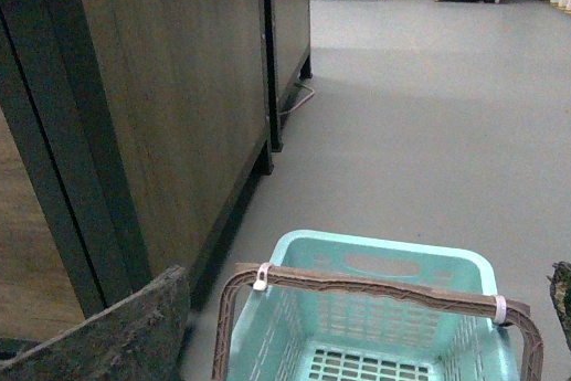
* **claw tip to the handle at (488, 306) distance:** 29.9 centimeters
